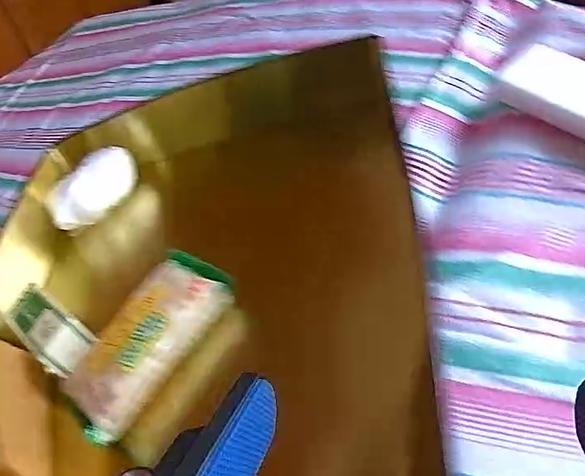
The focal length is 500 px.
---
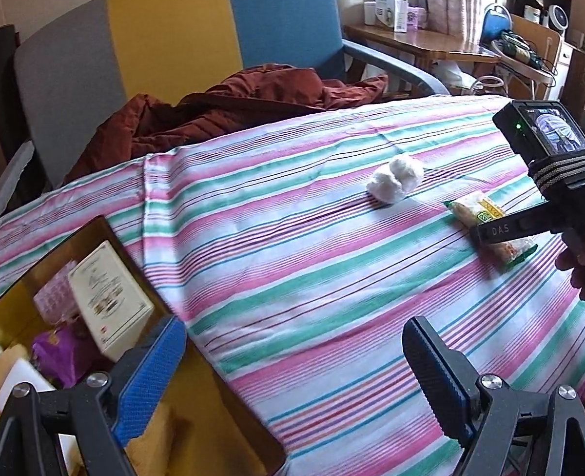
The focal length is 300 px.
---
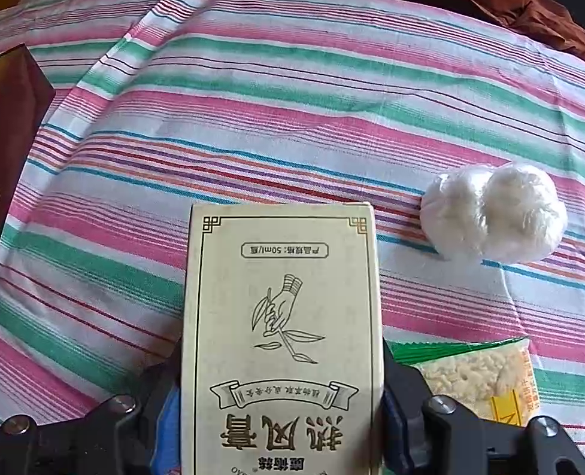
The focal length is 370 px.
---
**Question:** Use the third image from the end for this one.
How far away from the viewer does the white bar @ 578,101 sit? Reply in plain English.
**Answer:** The camera sees the white bar @ 578,101 at a depth of 25.5 cm.

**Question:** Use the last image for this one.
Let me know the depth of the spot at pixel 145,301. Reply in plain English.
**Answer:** The distance from the camera to the spot at pixel 145,301 is 15.5 cm.

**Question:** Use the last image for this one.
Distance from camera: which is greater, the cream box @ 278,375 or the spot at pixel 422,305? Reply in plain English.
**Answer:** Of the cream box @ 278,375 and the spot at pixel 422,305, the one farther from the camera is the spot at pixel 422,305.

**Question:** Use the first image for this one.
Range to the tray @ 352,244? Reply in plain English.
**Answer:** From the lens, the tray @ 352,244 is about 26.5 cm away.

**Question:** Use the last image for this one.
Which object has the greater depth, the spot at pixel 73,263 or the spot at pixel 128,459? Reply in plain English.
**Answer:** Of the spot at pixel 73,263 and the spot at pixel 128,459, the one with the larger depth is the spot at pixel 73,263.

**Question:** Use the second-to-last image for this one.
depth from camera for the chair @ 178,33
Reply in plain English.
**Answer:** The z-distance from the camera to the chair @ 178,33 is 70.7 cm.

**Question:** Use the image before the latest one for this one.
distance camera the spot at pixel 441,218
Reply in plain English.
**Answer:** The spot at pixel 441,218 has a depth from the camera of 30.9 cm.

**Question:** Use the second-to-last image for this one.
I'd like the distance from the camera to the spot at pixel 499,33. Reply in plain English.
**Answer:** In camera coordinates, the spot at pixel 499,33 has a depth of 126.7 cm.

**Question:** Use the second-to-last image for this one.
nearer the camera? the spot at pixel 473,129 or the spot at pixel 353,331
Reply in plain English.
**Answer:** Of the spot at pixel 473,129 and the spot at pixel 353,331, the camera is closer to the spot at pixel 353,331.

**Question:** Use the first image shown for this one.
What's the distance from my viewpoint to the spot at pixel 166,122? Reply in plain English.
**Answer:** Relative to the camera, the spot at pixel 166,122 sits at a depth of 36.7 cm.

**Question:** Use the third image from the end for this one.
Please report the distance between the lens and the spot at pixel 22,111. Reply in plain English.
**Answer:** The camera is separated from the spot at pixel 22,111 by 63.7 cm.

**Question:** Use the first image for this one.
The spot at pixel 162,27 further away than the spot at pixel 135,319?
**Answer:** Yep.

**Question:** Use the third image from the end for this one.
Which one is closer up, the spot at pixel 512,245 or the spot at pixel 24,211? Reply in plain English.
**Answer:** Looking at the spot at pixel 512,245 and the spot at pixel 24,211, the camera sits closer to the spot at pixel 512,245.

